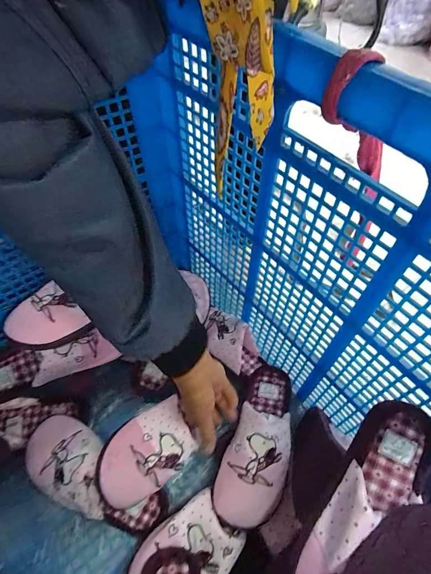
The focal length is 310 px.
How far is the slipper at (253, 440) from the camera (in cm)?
48.9
